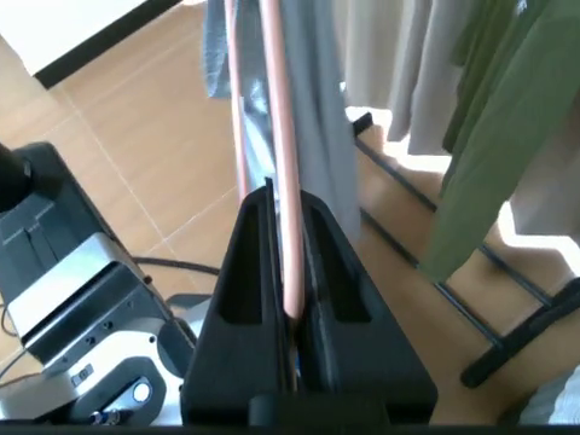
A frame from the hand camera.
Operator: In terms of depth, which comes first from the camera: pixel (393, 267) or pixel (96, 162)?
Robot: pixel (393, 267)
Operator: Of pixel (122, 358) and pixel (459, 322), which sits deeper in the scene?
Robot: pixel (459, 322)
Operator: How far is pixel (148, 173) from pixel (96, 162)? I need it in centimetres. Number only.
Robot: 25.6
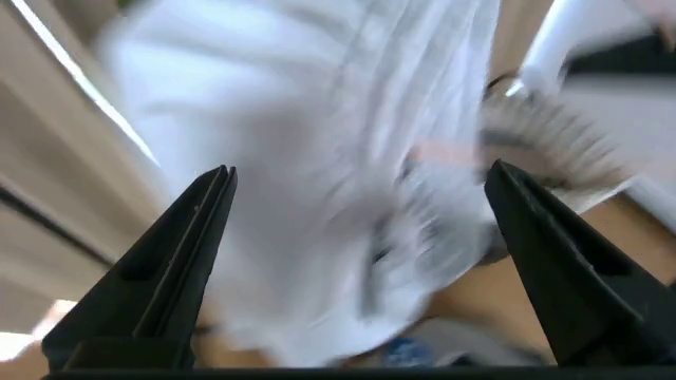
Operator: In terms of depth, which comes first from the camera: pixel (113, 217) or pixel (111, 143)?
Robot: pixel (111, 143)
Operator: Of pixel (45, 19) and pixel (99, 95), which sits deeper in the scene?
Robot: pixel (99, 95)
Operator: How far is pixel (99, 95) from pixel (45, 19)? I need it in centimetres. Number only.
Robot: 15.0
